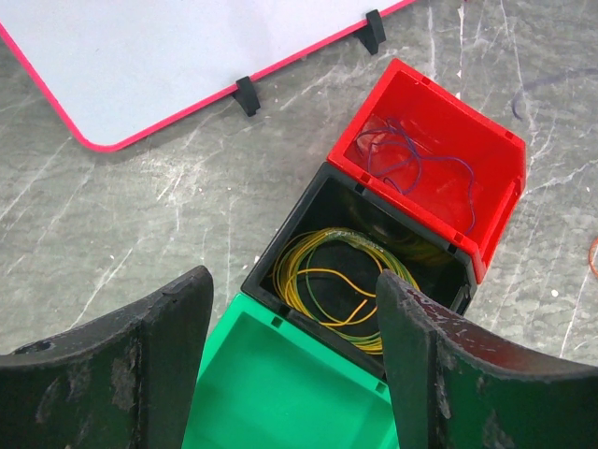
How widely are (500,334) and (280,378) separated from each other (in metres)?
0.22

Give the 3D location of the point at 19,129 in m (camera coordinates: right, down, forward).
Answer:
(-0.254, -0.086, 0.370)

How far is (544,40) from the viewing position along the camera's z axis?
48.3cm

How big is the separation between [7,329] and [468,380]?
0.38 meters

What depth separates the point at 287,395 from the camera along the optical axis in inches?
13.66

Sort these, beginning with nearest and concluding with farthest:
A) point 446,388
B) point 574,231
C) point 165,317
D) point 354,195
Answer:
point 446,388, point 165,317, point 354,195, point 574,231

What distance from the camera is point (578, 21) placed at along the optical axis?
49.8 centimetres

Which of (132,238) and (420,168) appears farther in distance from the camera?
(420,168)

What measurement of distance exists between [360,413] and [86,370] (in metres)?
0.33

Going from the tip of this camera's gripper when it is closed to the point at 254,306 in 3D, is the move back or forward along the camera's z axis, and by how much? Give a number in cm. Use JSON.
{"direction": "forward", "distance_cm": 13.7}

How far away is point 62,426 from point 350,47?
449 mm

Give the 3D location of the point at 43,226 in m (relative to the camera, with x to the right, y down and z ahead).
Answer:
(-0.222, 0.002, 0.354)

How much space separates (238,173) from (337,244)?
0.12 m

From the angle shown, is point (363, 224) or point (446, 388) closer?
point (446, 388)

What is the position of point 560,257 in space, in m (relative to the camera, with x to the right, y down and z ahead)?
(0.279, 0.035, 0.419)

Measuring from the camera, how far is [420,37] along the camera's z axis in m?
0.46

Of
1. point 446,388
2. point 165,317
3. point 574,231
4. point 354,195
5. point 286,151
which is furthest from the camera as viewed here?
point 574,231

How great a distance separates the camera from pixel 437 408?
0.08 metres

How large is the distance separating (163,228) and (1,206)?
0.14 metres

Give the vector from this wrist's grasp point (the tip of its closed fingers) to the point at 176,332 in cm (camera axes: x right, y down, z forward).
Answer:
(-3.1, 1.1, -4.0)

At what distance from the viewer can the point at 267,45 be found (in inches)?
14.86

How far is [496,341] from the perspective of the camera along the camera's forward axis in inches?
3.24

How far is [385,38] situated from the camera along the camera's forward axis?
1.347 ft

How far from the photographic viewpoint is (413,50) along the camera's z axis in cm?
45.1

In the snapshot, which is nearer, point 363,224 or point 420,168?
point 363,224

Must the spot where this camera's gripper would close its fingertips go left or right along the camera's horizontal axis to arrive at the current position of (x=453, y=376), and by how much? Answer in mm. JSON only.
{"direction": "right", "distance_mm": 30}

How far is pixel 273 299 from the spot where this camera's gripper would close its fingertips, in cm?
14.6
